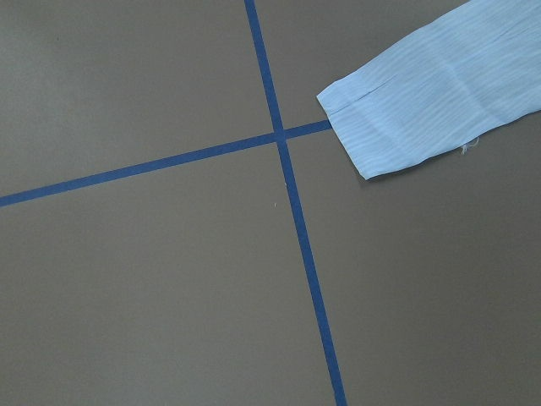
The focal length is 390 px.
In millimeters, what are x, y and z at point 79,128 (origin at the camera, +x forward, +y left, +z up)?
(412, 200, 80)

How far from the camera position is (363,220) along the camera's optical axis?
0.39 metres

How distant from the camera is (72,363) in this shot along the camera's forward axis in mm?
393

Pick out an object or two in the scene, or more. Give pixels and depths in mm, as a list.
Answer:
- blue tape (293,194): 393 mm

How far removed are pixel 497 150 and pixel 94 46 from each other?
1.404 ft

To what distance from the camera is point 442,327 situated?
0.37 m

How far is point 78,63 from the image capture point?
0.42m

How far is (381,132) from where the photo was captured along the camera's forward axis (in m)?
0.39

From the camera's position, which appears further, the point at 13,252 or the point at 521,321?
the point at 13,252

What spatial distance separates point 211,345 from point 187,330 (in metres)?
0.03

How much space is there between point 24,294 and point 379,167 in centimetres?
38.1

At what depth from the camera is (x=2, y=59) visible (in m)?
0.42

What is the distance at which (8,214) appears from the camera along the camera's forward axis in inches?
16.08

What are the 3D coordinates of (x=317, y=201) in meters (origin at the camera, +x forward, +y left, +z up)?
(0.391, -0.046, 0.004)

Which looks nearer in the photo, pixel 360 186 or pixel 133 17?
pixel 360 186

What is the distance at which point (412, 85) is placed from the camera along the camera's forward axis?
0.39 metres

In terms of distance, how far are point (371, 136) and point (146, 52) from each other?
0.819 feet
